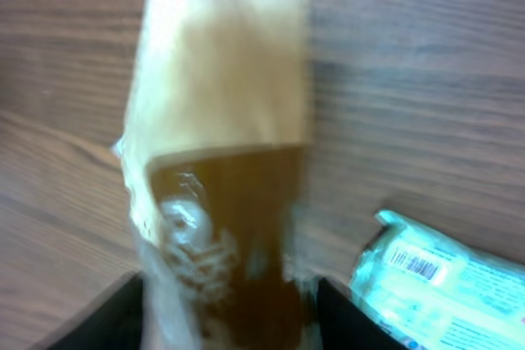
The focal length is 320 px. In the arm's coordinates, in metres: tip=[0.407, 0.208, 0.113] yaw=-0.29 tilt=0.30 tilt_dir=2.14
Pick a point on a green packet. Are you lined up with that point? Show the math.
Green packet: at (449, 297)
Spot straight below the gripper: (280, 187)
Gap right in the image ≈ 0.097 m
Gap up in the image ≈ -0.047 m
Image right, in the arm's axes = (cos(yaw), sin(yaw)) = (cos(-0.29), sin(-0.29)) = (0.958, -0.286)
Image up, in the arm's axes = (-sin(yaw), cos(yaw)) = (0.286, 0.958)
Move = gap right * image right + gap up * image up = 0.097 * (0.958, -0.286) + (-0.047) * (0.286, 0.958) = (0.079, -0.073) m
Goal = tip + move = (0.407, 0.208) + (0.079, -0.073) = (0.486, 0.135) m
Length of the move = sqrt(0.079^2 + (-0.073)^2) = 0.108 m
Lined up (within 0.02 m)? 0.108 >= 0.02, so no
